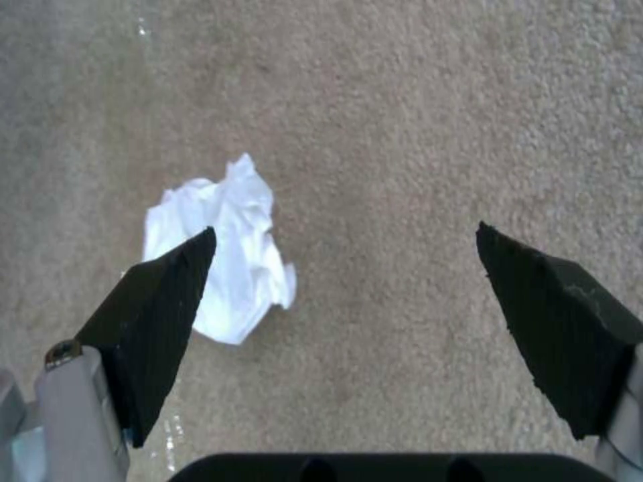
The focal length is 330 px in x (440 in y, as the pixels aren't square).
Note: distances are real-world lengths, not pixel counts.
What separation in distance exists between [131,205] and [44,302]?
78 millimetres

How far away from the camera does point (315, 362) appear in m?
0.181

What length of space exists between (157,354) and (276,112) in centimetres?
13.8

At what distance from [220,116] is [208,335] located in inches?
3.91

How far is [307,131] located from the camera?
0.625 feet

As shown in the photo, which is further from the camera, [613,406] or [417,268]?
[417,268]

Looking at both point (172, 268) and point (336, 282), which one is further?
point (336, 282)

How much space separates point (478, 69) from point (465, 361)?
11.8 cm

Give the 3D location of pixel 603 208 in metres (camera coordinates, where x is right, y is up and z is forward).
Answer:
(0.138, 0.013, 0.160)

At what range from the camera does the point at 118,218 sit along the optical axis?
208mm

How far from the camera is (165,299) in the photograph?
0.291ft

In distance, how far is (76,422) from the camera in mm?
60

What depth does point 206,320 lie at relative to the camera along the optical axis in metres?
0.180

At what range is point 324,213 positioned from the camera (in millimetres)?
186

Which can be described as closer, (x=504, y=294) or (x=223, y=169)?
(x=504, y=294)

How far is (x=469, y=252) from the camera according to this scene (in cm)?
17.1

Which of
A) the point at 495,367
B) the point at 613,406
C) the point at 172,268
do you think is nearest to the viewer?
the point at 613,406

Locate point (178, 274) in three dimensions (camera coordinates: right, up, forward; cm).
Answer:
(-4.3, -0.7, 9.6)

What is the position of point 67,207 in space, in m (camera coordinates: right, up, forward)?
(-0.170, 0.018, 0.215)

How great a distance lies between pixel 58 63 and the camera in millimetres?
224

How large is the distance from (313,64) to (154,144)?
0.108m

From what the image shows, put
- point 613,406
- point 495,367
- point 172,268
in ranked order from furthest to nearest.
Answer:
point 495,367, point 172,268, point 613,406

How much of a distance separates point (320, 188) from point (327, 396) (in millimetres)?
87
